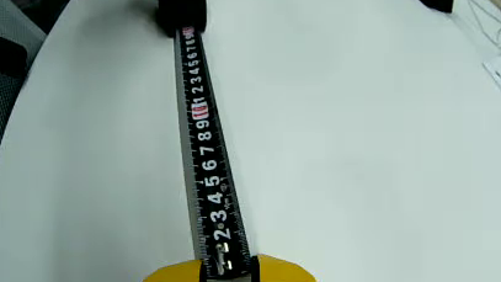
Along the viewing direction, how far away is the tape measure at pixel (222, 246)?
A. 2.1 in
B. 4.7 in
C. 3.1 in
B
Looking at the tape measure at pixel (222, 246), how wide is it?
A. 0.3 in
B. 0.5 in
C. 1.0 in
C
